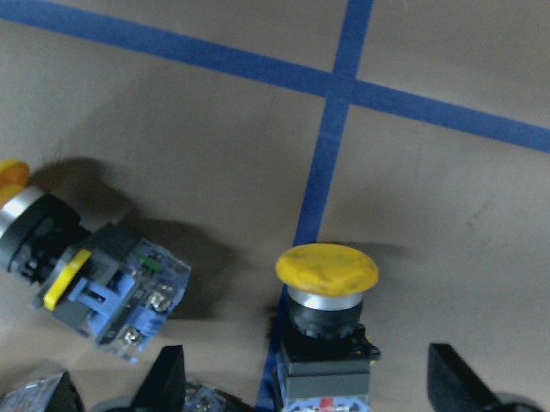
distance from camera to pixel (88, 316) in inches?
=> 5.4 inches
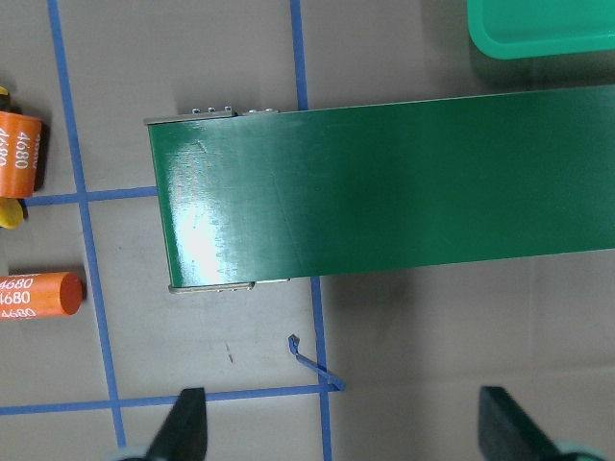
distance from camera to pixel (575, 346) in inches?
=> 20.0 inches
